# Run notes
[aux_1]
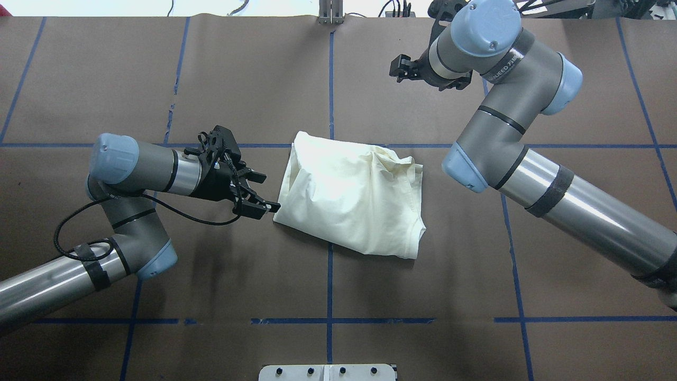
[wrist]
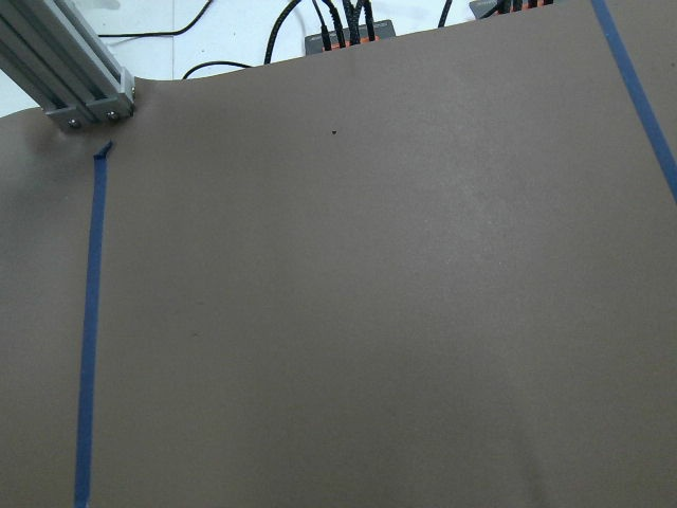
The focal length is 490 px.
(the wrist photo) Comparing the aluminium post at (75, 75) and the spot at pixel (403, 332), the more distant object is the aluminium post at (75, 75).
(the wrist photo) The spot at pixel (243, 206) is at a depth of 355 mm.
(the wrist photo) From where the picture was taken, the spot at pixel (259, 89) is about 392 mm away.
